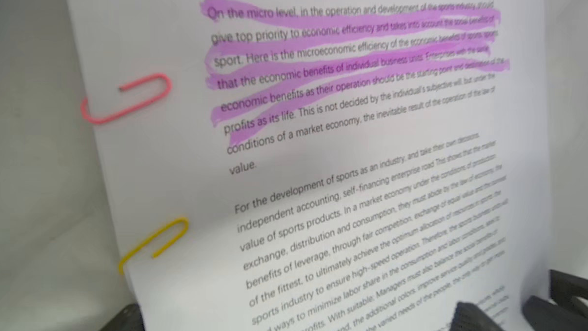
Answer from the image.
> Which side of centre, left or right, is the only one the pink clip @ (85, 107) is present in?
left
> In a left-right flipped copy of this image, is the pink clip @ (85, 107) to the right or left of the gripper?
right
